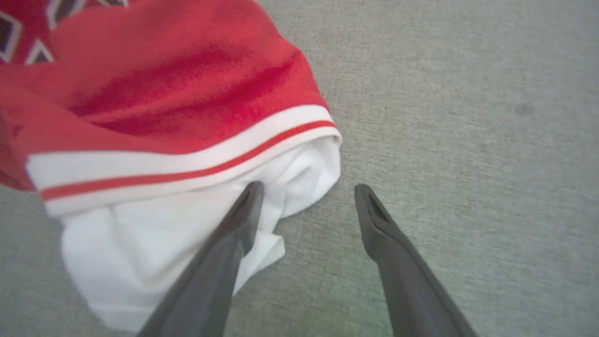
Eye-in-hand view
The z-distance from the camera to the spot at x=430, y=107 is 14 cm.
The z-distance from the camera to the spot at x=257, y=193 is 10 cm.
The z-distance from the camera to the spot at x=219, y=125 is 12 cm.
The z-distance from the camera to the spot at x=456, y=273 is 10 cm.
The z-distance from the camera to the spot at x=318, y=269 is 11 cm.
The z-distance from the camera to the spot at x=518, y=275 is 10 cm.
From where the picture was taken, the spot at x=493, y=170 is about 12 cm away.
